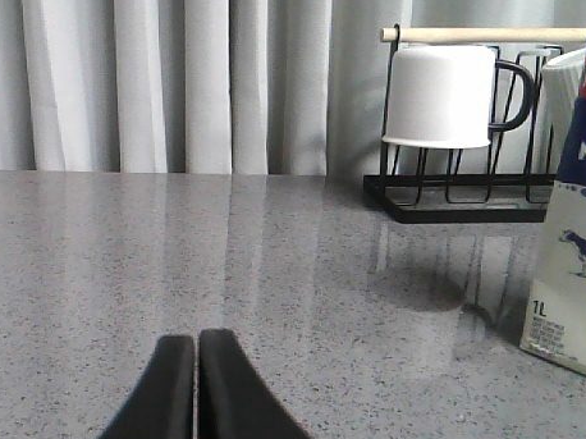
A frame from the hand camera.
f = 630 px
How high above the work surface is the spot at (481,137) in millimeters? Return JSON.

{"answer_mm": 84}

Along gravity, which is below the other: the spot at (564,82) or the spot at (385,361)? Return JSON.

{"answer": "spot at (385,361)"}

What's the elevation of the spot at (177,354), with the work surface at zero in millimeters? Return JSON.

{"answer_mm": 143}

